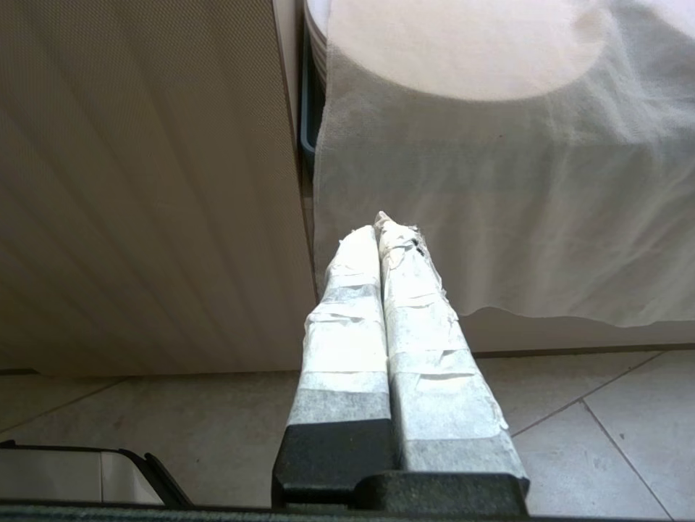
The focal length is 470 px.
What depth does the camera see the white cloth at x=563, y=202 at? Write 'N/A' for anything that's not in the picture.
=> 36.7 centimeters
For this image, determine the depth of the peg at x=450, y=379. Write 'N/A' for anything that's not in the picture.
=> N/A
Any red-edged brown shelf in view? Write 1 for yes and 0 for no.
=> 0
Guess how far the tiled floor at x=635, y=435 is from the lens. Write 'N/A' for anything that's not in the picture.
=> 69.3 centimeters
